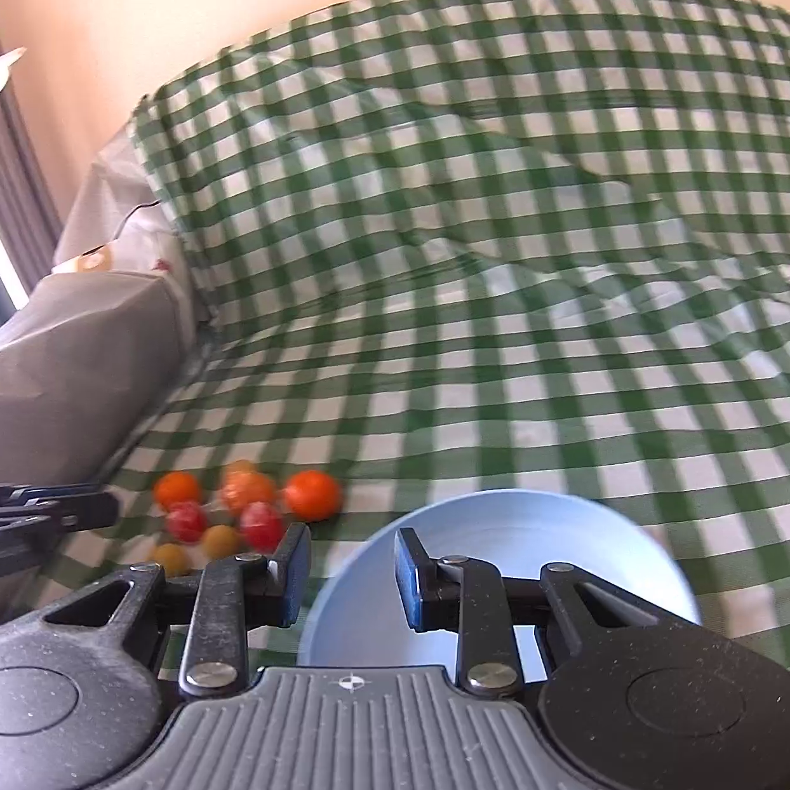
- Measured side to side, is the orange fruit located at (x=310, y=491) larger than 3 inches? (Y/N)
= N.
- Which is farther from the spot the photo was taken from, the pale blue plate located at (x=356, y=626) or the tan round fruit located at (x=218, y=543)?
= tan round fruit
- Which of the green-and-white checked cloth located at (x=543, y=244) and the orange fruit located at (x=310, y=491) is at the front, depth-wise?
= orange fruit
